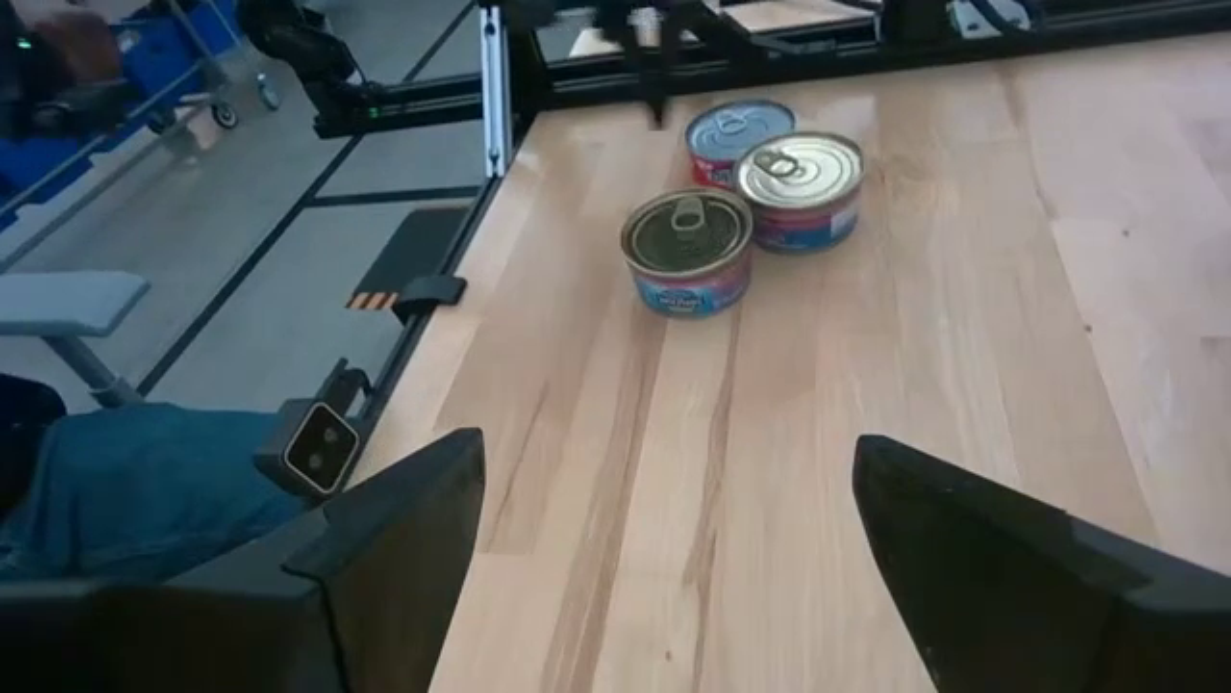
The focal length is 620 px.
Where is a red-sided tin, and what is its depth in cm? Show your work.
Location: (741, 124)
Endpoints: (692, 174), (769, 101)
Apparent size = √((769 − 692)² + (174 − 101)²) = 106 px
Actual size ≈ 8.7 cm
Depth = focal length × actual size ÷ apparent size = 620 × 8.7 ÷ 106 = 50.9 cm
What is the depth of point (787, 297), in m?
0.400
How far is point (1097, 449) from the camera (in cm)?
29.2
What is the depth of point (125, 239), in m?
2.589
